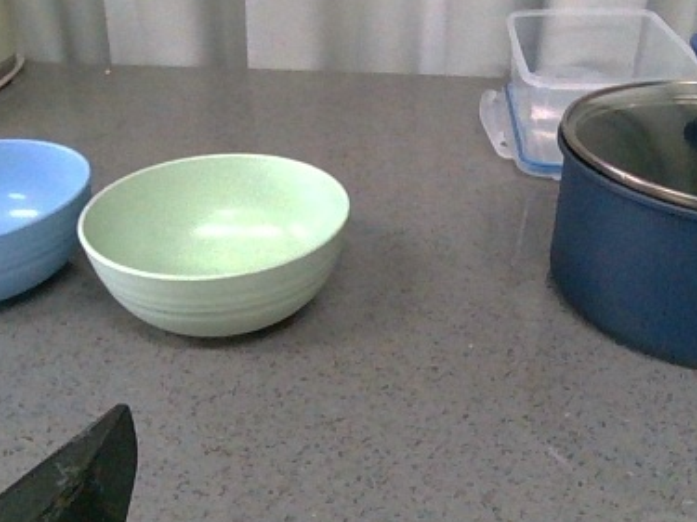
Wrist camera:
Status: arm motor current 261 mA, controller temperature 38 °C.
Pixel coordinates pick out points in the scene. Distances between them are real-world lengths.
Q1. What is the Euclidean distance between pixel (437, 446) and pixel (578, 130)?
A1. 17.6 cm.

Q2. distance between pixel (649, 12) and the green bowl at (212, 242)?
A2. 52.0 cm.

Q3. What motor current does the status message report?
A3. 261 mA

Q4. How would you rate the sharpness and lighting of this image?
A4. The scene is evenly lit and clear enough to make out the objects, though the image is a little soft.

Q5. Tell me whether pixel (649, 12) is closer to the camera than the green bowl at (212, 242). Reply YES or NO.
A5. NO.

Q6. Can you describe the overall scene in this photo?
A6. A speckled grey countertop holds a pale green bowl beside a light blue bowl on the left, and a dark blue pot with a glass lid on the right. A clear plastic container sits behind the pot, and a pale backdrop runs along the rear. A dark gripper part pokes in at the lower left corner.

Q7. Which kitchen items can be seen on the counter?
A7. Two bowls, a lidded pot and a clear plastic container

Q8. Guess how far pixel (437, 446) is from the lens.
A8. 30.9 cm.

